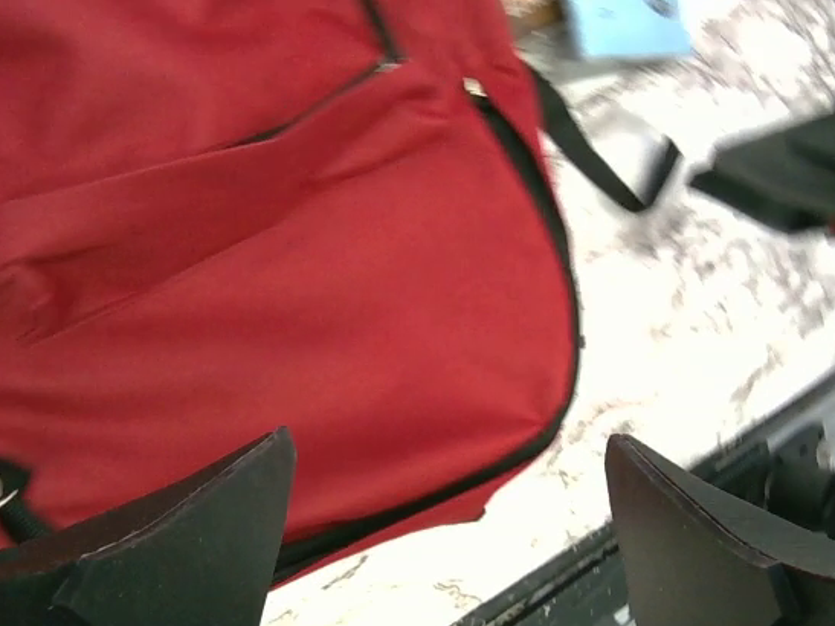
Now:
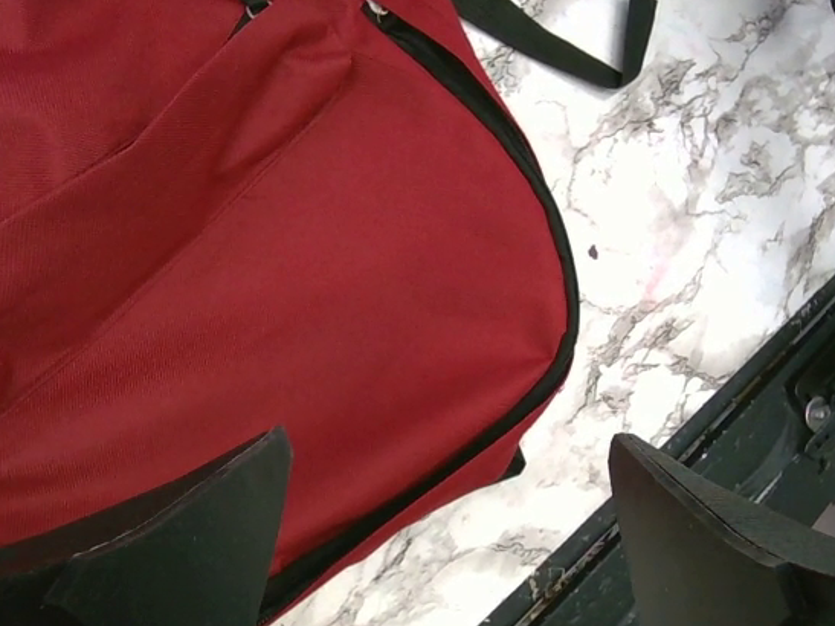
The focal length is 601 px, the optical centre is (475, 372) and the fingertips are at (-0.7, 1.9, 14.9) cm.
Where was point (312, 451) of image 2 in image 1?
[324, 448]
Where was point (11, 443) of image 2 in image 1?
[60, 362]
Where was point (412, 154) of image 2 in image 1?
[472, 214]
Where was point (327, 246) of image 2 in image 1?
[380, 269]
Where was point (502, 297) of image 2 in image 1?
[517, 358]
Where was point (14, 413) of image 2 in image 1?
[69, 335]
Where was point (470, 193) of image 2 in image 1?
[512, 261]
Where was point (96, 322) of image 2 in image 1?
[166, 277]
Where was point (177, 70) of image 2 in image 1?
[312, 86]
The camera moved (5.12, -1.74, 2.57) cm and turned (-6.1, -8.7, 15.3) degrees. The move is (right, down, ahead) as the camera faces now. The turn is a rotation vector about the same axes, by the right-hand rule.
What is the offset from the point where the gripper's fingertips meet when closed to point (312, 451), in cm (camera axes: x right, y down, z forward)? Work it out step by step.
In image 1: (324, 448)
Lens distortion: small
Without the rotation = (324, 448) rotated by (6.1, 8.7, -15.3) degrees = (434, 407)
Shift in x = 434 - 312 = 122 px
Pixels from centre = 434 - 475 = -41 px
Depth = (focal length * move right - pixels from centre * move ahead) / shift = (601 * 5.12 - (-41) * 2.57) / 122 = (3077.12 - (-105.37)) / 122 = 3182.49 / 122 = 26.1 cm
Right of the camera = (x - centre x) * depth / focal length = (312 - 475) * 26.1 / 601 = -7.1 cm
Down from the camera = (y - centre y) * depth / focal length = (451 - 372) * 26.1 / 601 = 3.4 cm
Offset = (right, down, depth) - fingertips = (-7.1, 3.4, 26.1) - (-0.7, 1.9, 14.9) = (-6.4, 1.5, 11.2) cm
If I closed now, would that point be between the fingertips? no
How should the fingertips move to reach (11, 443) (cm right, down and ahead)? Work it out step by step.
In image 1: (60, 362)
Lens distortion: small
Without the rotation = (60, 362) rotated by (6.1, 8.7, -15.3) degrees = (185, 391)
Shift in x = 185 - 11 = 174 px
Pixels from centre = 185 - 475 = -290 px
Depth = (focal length * move right - pixels from centre * move ahead) / shift = (601 * 5.12 - (-290) * 2.57) / 174 = (3077.12 - (-745.3)) / 174 = 3822.42 / 174 = 22.0 cm
Right of the camera: about -17.3 cm
Down from the camera: about 2.6 cm
Offset = (right, down, depth) - fingertips = (-17.3, 2.6, 22.0) - (-0.7, 1.9, 14.9) = (-16.6, 0.7, 7.1) cm
If I closed now, would that point be between the fingertips? no
